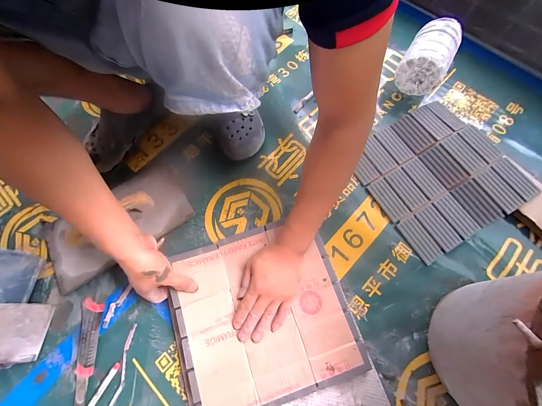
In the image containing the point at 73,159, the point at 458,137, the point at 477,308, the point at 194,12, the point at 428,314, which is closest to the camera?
the point at 194,12

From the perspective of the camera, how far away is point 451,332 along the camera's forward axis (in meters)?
0.374

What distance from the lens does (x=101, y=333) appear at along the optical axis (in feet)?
1.465

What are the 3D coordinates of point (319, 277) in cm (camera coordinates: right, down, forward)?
(9.0, 14.0, 44.4)

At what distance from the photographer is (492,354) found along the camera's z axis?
10.71 inches

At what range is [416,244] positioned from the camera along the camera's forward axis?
483 mm

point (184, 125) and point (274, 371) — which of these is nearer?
point (274, 371)

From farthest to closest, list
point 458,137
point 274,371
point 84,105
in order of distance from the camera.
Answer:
1. point 84,105
2. point 458,137
3. point 274,371

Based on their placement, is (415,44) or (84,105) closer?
(415,44)

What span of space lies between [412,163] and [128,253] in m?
0.579

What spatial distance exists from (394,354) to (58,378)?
0.611 m

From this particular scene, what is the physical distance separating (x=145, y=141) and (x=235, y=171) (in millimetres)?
232

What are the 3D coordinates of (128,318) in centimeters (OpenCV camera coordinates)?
(-27.3, 22.2, 45.4)

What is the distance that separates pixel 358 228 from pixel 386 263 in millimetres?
88

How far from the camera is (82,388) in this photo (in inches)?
16.34

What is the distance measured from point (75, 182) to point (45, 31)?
22.5 cm

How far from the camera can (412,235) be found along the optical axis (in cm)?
48.8

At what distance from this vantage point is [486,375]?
27.7cm

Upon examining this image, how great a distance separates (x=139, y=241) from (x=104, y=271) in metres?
0.220

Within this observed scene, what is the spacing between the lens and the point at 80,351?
1.387 feet

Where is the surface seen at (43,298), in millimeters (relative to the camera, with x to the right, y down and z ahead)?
(-452, 191, 471)

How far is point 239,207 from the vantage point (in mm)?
519

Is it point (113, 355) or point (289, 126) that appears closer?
point (113, 355)
